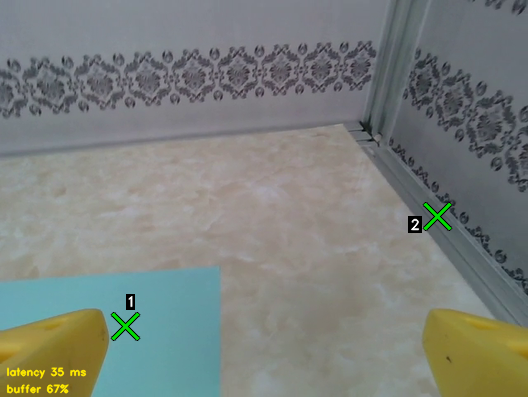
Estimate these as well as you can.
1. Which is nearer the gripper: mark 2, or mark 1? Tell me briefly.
mark 1
